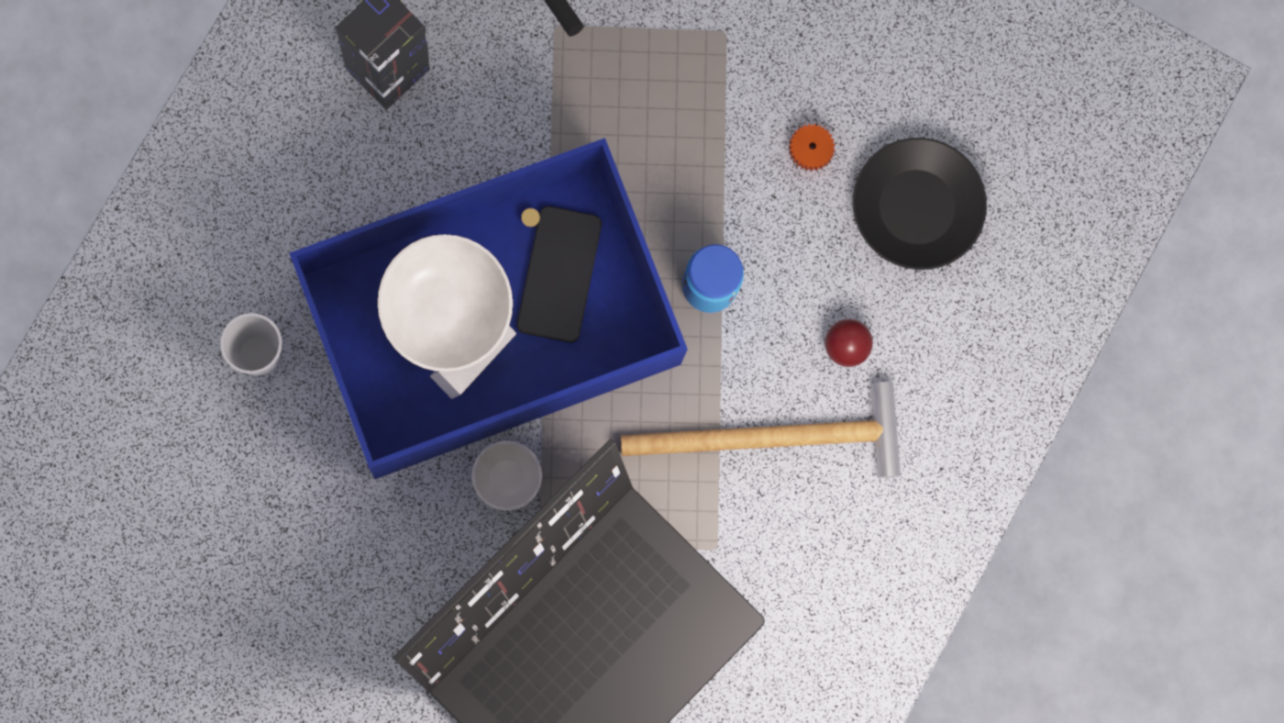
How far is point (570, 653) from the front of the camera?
9.709ft

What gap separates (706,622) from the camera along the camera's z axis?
2.97 metres

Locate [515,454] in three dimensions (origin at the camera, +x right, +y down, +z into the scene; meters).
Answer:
(-0.146, 0.108, 2.994)

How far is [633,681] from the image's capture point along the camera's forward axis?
295.9 cm

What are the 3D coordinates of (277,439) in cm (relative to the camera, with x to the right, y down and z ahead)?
(-42.2, 9.0, 299.3)

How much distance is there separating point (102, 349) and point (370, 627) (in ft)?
1.47

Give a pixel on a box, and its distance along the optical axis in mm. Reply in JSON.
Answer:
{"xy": [383, 48], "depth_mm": 2874}

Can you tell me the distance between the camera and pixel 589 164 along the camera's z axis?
9.909 feet

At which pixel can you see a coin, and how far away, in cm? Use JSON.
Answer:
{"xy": [530, 217], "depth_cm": 303.3}

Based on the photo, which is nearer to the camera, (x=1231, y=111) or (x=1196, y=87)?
(x=1196, y=87)

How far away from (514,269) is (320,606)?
451mm

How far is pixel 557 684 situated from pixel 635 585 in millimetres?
144

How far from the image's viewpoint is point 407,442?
9.829 feet

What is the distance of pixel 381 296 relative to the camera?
2.88m

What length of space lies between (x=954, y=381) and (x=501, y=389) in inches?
20.94

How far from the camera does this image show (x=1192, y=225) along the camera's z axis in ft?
13.11

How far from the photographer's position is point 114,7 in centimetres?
395.9
